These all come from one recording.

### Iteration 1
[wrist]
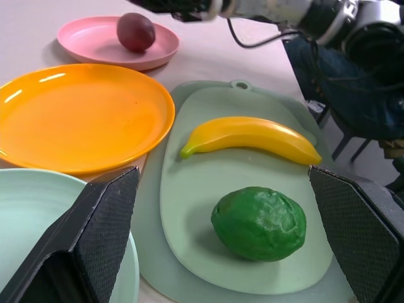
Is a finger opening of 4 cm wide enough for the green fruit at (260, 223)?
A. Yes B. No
B
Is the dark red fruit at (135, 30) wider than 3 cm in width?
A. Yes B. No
A
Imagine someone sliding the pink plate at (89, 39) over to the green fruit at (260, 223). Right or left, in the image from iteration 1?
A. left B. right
B
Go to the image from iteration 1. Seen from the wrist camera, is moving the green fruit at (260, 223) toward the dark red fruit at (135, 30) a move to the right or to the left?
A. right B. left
B

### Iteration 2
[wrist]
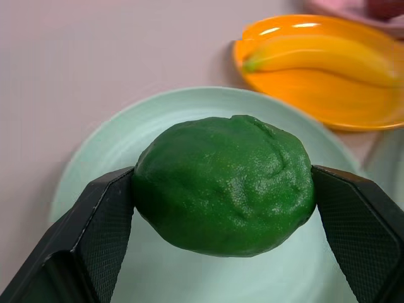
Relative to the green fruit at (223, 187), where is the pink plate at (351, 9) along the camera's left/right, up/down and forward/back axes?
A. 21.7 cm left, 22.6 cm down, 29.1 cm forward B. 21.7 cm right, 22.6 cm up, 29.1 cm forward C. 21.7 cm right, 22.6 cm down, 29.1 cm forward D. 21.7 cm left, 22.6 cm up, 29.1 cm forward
B
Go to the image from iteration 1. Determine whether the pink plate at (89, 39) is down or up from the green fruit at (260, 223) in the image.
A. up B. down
A
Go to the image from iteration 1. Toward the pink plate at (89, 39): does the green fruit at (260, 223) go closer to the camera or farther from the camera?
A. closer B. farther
B
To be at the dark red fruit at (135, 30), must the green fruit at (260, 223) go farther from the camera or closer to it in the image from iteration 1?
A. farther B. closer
A
